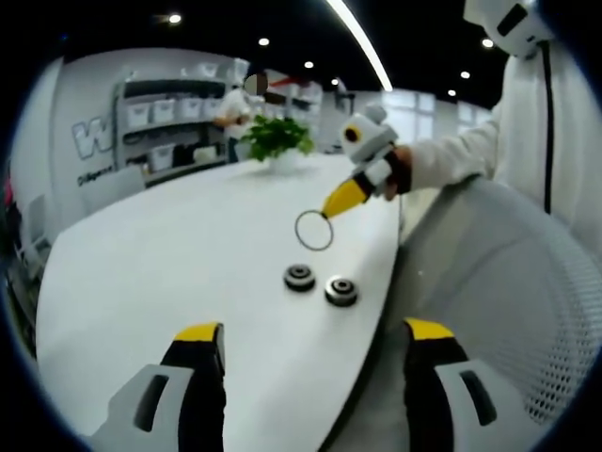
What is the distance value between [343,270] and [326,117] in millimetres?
5087

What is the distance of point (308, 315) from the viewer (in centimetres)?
22.6

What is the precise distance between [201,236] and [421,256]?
426 millimetres

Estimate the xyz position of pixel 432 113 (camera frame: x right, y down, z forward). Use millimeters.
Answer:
(3097, -2953, 3663)

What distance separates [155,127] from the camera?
140.1cm

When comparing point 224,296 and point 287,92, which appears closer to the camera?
point 224,296

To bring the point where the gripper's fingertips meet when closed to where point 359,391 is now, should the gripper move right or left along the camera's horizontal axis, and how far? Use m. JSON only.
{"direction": "right", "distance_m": 0.050}

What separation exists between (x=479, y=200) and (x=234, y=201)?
61.2 centimetres

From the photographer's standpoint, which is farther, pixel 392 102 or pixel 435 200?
pixel 392 102

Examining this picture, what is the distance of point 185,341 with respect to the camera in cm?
7.4

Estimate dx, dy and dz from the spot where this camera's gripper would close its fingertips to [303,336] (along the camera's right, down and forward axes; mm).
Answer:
(-9, 57, 83)

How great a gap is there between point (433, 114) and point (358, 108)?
1987 mm

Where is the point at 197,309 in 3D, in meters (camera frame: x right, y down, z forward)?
(-0.145, 0.101, 0.218)

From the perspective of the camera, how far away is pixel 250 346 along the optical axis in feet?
0.599

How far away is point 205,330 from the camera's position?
0.087 metres

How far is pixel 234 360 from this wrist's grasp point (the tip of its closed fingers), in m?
0.118

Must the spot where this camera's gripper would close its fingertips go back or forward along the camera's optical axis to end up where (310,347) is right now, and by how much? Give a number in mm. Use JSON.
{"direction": "forward", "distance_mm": 71}

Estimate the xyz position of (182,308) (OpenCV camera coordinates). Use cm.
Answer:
(-16.8, 10.3, 21.6)

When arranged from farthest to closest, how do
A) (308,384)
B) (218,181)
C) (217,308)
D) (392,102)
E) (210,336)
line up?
(392,102)
(218,181)
(217,308)
(308,384)
(210,336)

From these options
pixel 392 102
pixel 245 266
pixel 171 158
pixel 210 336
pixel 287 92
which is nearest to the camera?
pixel 210 336

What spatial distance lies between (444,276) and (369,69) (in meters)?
5.521

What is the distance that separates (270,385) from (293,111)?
423.0cm

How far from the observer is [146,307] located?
201 mm

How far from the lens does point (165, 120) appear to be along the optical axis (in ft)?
4.780

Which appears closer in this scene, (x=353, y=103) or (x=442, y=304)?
(x=442, y=304)

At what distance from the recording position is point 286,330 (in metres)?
0.206

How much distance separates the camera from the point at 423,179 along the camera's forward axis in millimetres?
268
